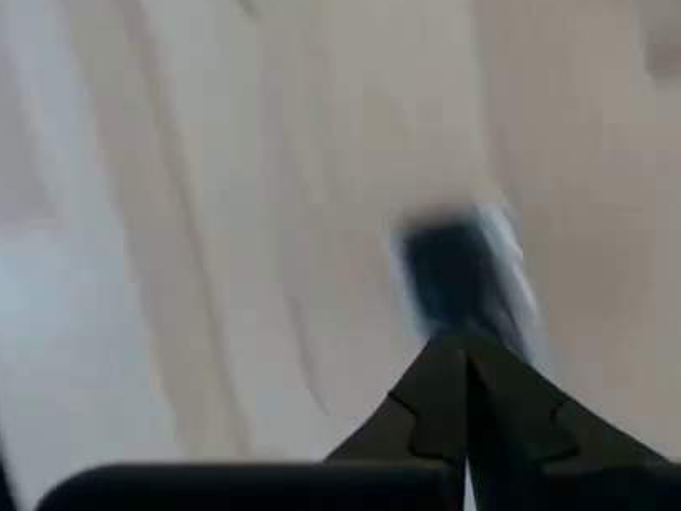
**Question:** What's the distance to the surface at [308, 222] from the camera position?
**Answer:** Somewhere near 6.7 in.

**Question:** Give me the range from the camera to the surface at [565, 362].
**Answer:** Roughly 6.2 in from the viewpoint.

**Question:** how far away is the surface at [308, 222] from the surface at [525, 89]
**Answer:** Somewhere around 3.0 in.

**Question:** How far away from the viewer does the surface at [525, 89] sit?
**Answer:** Estimated at 5.9 in.

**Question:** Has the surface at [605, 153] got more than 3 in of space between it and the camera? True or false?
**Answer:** true

